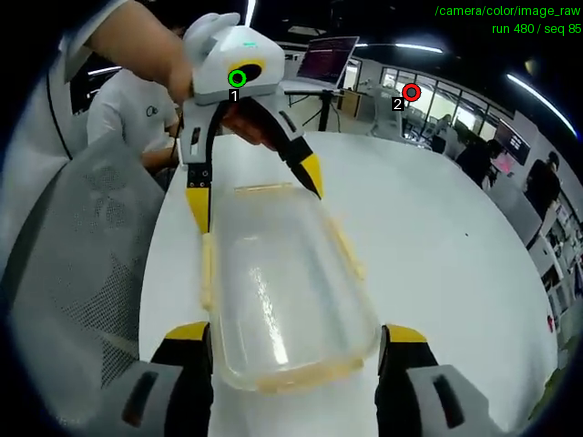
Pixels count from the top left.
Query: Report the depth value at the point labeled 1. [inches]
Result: 4.6 inches
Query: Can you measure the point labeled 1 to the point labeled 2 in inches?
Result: 201.0 inches
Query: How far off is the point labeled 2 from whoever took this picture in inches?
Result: 116.7 inches
